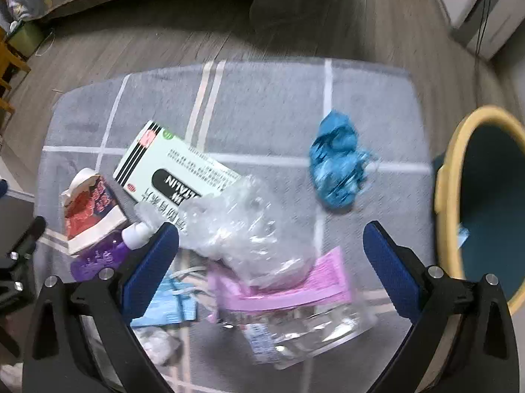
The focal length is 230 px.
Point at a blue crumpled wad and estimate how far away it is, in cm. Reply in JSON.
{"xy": [337, 157], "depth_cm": 17.9}
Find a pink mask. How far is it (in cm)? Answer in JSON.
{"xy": [314, 290], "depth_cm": 14.5}
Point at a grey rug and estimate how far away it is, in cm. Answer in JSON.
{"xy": [266, 97], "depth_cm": 22.3}
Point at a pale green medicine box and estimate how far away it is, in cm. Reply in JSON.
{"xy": [176, 164], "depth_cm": 18.9}
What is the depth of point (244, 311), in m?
0.143
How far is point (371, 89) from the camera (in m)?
0.219
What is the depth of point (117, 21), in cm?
63.7
